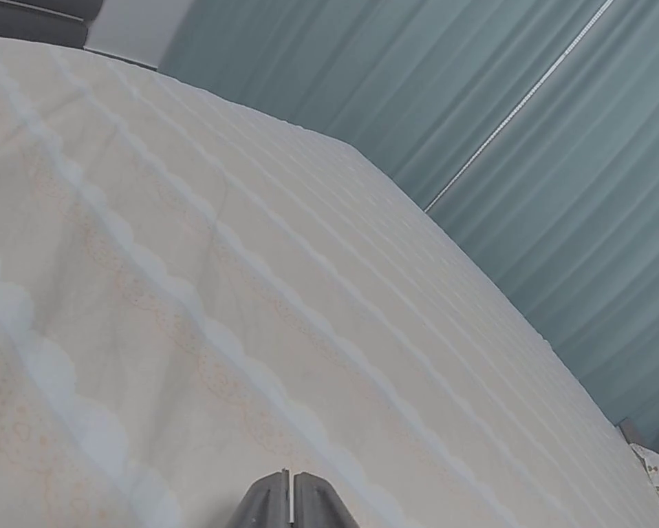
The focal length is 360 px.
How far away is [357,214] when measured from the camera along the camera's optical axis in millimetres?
514

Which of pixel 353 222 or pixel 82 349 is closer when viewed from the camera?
pixel 82 349

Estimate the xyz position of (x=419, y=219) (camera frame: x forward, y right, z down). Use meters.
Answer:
(0.945, 0.241, -0.120)

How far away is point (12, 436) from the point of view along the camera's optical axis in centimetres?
7.3

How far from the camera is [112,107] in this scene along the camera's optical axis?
0.899 feet

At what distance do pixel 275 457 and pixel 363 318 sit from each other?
0.159 metres

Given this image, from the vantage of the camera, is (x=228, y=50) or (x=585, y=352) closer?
(x=585, y=352)

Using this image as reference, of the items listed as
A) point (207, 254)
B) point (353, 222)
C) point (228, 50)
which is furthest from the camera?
point (228, 50)

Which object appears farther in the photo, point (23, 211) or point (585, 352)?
point (585, 352)

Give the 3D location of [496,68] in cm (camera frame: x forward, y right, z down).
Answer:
(122.9, 64.1, -74.9)

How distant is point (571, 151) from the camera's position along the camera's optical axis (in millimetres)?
1172

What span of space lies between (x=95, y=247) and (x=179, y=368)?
75 mm

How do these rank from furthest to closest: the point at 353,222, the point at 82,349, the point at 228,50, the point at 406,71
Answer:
the point at 228,50, the point at 406,71, the point at 353,222, the point at 82,349

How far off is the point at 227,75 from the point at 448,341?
1827 mm

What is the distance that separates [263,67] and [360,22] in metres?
0.511

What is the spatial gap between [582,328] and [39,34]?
8.516 ft

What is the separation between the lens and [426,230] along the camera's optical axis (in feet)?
2.824

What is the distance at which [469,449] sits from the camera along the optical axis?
0.243 m

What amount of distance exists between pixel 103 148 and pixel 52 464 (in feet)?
0.711

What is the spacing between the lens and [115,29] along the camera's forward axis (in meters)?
1.490

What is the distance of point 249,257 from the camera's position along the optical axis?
0.778 ft

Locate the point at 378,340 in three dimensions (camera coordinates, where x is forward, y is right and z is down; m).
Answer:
(0.270, 0.038, 0.058)

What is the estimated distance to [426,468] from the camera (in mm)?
192
